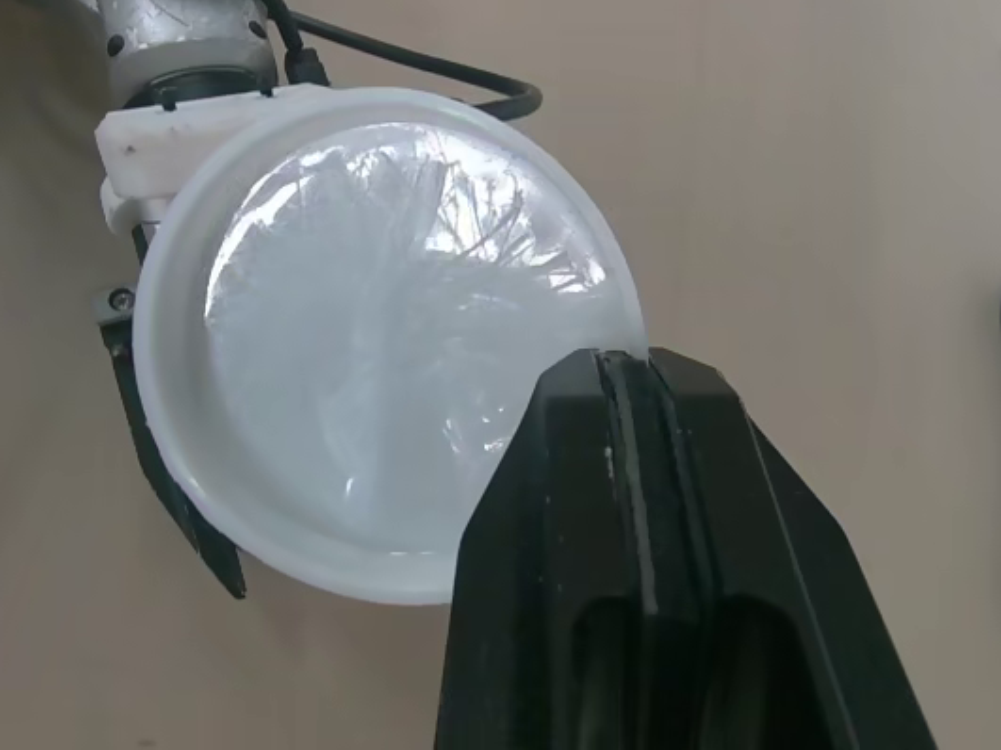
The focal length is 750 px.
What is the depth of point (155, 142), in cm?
16.7
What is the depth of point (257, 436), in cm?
10.0
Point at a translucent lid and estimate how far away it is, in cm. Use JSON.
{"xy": [366, 279], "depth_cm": 10.6}
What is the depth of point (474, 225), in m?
0.11
